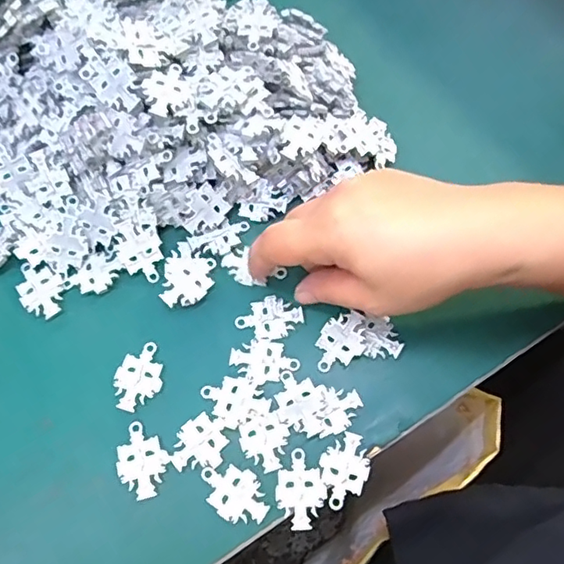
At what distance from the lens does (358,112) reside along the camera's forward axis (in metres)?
0.348

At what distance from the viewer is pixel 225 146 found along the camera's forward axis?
307 millimetres

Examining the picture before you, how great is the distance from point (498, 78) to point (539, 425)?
0.266 meters

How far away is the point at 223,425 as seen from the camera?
281 millimetres

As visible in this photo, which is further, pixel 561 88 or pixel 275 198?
pixel 561 88

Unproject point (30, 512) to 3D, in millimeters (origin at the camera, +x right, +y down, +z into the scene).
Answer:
(-131, 120, 273)

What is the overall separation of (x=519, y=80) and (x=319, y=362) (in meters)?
0.249

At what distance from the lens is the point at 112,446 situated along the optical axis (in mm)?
279

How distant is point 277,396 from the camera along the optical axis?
28.7 cm

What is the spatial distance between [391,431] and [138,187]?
199 millimetres

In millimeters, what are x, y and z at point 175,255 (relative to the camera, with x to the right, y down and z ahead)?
(-63, -15, 313)

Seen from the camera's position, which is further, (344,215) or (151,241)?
(151,241)

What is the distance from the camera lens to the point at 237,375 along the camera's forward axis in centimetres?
29.1

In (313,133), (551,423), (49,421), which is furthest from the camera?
(551,423)

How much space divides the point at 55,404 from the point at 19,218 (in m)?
0.112

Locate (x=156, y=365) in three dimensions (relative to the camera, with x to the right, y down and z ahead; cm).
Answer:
(-7.0, 4.7, 29.4)

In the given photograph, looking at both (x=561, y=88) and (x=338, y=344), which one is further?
(x=561, y=88)

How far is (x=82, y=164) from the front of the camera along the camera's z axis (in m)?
0.308

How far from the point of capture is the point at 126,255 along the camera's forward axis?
12.16 inches

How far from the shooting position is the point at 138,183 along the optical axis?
31.1 cm

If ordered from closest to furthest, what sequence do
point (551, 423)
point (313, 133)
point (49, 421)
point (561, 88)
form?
point (49, 421)
point (313, 133)
point (561, 88)
point (551, 423)

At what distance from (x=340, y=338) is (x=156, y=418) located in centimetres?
11.0

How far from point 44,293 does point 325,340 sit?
166 millimetres
